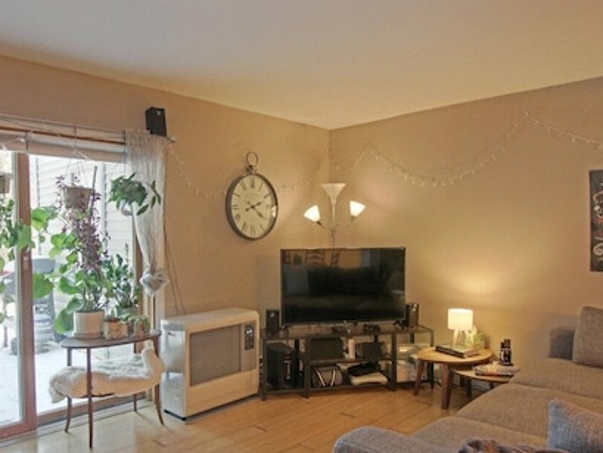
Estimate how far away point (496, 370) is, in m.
3.770
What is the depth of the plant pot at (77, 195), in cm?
345.3
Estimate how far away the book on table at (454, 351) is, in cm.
402.3
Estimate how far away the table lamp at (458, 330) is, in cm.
414.1
